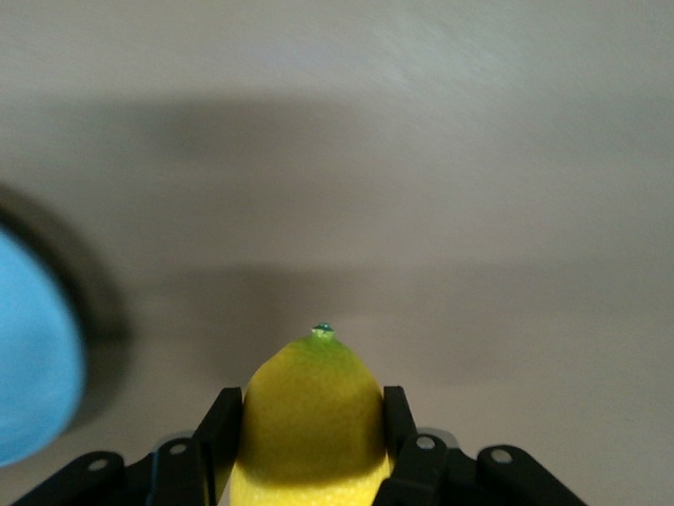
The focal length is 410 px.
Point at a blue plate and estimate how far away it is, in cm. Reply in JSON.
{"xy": [43, 366], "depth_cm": 24.8}
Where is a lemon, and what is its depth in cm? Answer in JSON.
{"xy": [312, 448], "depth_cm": 12.4}
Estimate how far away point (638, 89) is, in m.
0.212
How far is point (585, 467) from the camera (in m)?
0.306
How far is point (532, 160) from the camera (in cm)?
22.4
